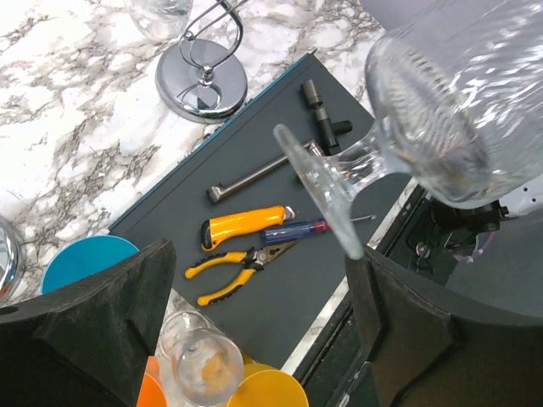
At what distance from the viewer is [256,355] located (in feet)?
1.43

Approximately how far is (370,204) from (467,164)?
47.2cm

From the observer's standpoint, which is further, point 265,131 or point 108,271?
point 265,131

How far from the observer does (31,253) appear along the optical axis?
0.42m

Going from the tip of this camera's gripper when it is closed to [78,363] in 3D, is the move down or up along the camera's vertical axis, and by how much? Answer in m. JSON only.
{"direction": "down", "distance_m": 0.017}

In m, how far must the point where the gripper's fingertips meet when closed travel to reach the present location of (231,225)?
0.30

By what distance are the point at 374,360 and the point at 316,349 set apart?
437 millimetres

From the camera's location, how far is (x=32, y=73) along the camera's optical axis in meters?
0.47

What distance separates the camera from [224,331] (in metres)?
0.43

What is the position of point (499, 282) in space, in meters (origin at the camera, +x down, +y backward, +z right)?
(0.152, -0.664, 0.454)

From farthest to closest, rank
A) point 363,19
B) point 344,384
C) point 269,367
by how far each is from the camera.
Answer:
1. point 363,19
2. point 344,384
3. point 269,367

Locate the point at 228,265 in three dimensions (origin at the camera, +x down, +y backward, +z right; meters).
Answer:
(0.078, -0.450, -0.062)

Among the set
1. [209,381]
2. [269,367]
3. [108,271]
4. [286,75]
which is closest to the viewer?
[108,271]

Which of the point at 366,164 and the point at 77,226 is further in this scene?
the point at 77,226

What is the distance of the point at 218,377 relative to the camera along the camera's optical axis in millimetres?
276

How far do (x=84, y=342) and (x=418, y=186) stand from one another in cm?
66.8

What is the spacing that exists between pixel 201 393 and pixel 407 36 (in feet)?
0.92

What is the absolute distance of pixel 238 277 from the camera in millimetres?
440

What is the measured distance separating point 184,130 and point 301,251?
26.2 centimetres

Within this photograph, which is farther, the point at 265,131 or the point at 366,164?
the point at 265,131

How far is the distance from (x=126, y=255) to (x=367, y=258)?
10.38 inches

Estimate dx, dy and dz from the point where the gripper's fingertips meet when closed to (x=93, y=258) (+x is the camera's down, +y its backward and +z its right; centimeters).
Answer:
(2.9, -16.1, -16.3)

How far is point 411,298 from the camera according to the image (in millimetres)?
83

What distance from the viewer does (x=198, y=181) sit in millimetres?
465

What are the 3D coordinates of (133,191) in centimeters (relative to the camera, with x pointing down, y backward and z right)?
(-2.4, -47.4, -20.1)

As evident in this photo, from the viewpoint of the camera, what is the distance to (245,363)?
417 millimetres

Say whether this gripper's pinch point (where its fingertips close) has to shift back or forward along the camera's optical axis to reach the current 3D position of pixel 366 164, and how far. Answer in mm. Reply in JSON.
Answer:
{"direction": "back", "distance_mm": 33}
